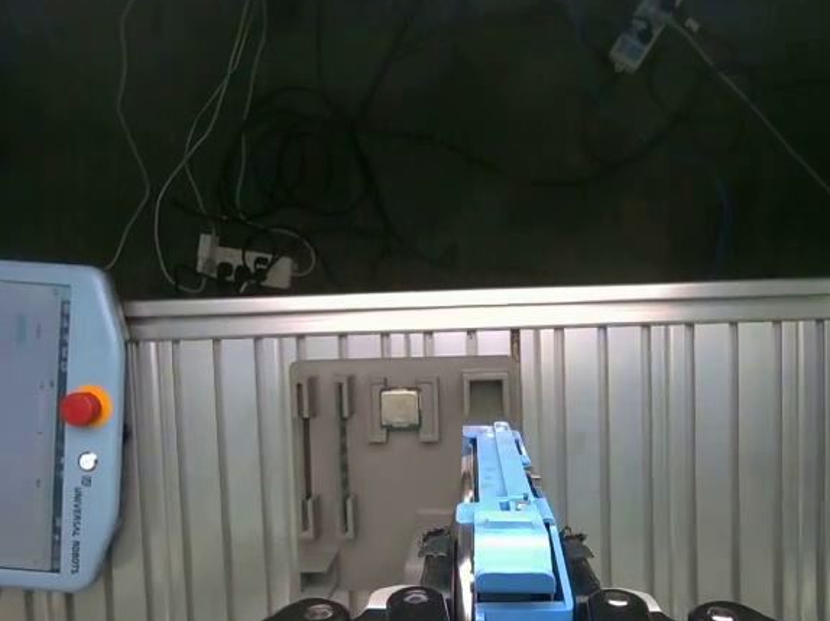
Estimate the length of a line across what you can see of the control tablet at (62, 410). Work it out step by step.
Real size ≈ 29.2 cm
Opposite edges: (62, 265), (62, 589)
Size in pixels = 589 - 265 = 324 px
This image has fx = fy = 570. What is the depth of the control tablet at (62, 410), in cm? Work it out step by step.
Distance from the camera = focal length * real size / size in pixels = 570 * 29.2 / 324 = 51.4 cm
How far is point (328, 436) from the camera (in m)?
0.52
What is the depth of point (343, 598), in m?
0.53
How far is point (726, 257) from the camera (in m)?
1.33
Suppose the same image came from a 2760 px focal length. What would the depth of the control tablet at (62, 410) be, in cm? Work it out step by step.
Distance from the camera = focal length * real size / size in pixels = 2760 * 29.2 / 324 = 248.7 cm
